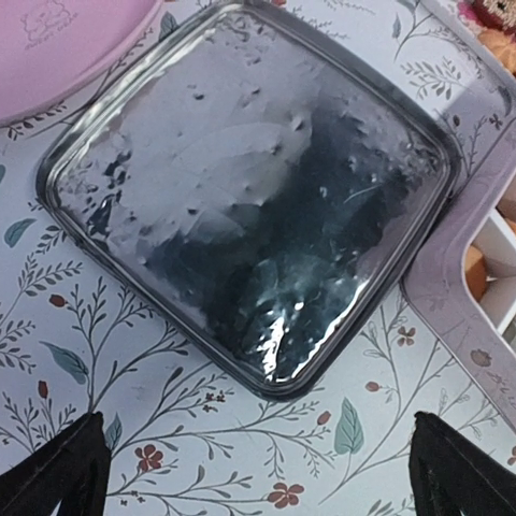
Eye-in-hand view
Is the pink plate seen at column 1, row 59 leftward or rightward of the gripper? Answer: left
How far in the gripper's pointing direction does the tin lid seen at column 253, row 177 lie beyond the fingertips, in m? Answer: 0.125 m
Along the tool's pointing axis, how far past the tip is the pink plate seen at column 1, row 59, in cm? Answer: 16.3 cm
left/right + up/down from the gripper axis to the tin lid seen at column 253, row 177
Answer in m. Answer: left 0.003 m, up 0.041 m
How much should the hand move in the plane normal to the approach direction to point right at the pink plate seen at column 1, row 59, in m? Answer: left 0.178 m, up 0.128 m
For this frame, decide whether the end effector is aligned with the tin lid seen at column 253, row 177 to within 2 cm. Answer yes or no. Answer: no
